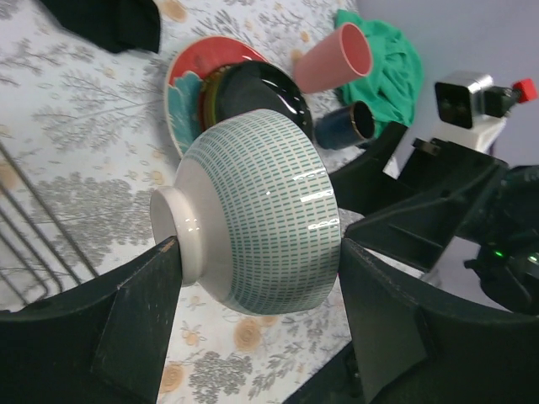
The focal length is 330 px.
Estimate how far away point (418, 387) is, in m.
0.07
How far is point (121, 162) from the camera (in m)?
0.34
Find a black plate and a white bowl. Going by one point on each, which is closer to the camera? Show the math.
Black plate: pixel (251, 86), depth ~ 40.2 cm
White bowl: pixel (249, 205), depth ~ 12.8 cm
Compare the depths: 12.8 < 40.2
Answer: white bowl
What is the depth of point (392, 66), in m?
0.60
